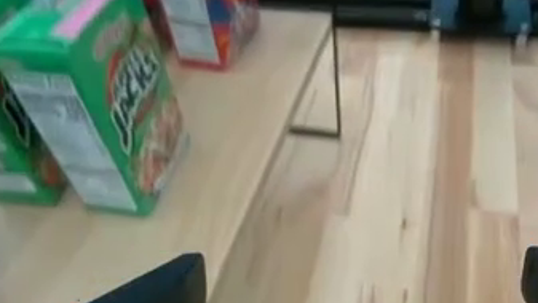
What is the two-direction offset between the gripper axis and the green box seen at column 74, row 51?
Left 0.119 m; up 0.033 m

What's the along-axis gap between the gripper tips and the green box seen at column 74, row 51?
0.140 m

